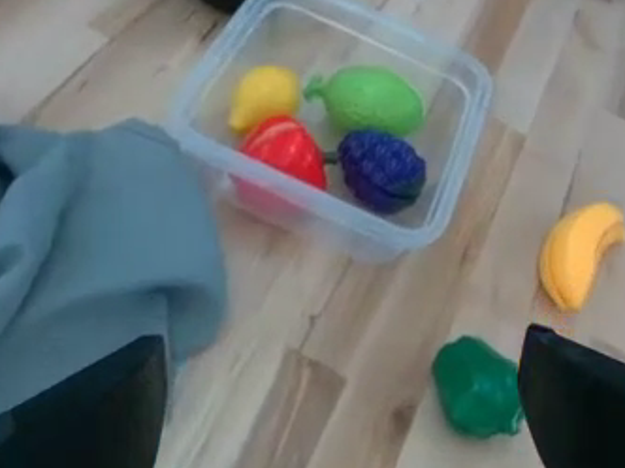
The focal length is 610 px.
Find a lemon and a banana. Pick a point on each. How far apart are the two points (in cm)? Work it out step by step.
Lemon: pixel (266, 98), depth ≈ 39.4 cm
Banana: pixel (588, 230), depth ≈ 40.7 cm
Gap in the image plane ≈ 23.1 cm
Depth gap = 40.7 − 39.4 = 1.3 cm
Distance = √(gap in the image plane² + depth gap²) = √(23.1² + 1.3²) = 23.1 cm
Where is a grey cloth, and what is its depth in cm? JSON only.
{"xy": [32, 254], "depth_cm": 27.6}
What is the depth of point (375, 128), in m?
0.408
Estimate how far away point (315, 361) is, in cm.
35.3
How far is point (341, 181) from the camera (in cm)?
41.6
